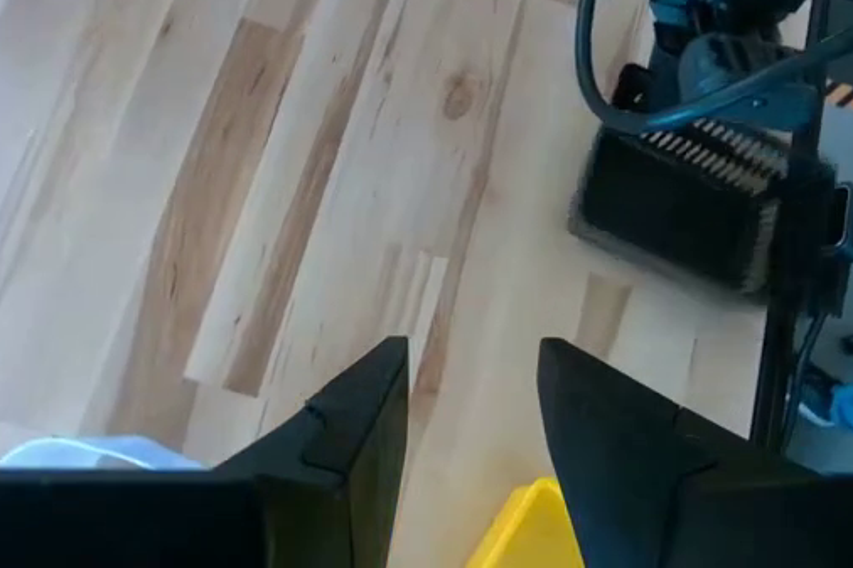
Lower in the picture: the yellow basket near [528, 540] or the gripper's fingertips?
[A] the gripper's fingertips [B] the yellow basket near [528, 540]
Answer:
B
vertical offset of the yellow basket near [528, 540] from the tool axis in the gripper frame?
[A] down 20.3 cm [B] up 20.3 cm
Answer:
A
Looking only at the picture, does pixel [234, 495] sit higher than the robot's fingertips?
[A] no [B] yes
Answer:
A
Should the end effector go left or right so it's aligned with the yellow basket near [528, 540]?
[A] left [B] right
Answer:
B
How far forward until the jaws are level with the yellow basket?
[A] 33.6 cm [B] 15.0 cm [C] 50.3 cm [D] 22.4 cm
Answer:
B
